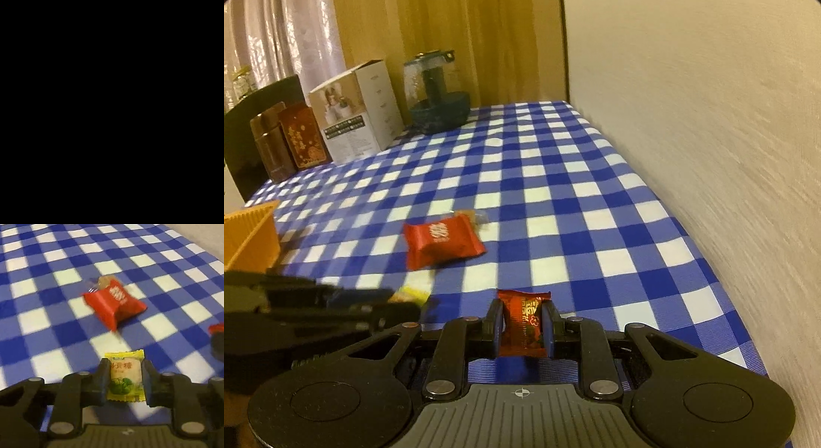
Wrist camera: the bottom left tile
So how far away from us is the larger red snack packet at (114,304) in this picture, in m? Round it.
Approx. 0.20m
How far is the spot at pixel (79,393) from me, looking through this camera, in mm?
Approx. 86mm
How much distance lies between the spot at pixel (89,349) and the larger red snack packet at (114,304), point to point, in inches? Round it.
Approx. 2in
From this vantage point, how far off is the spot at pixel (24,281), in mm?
Approx. 249mm
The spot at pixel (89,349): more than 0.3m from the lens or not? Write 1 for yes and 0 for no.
0
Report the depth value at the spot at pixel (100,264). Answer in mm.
Approx. 285mm
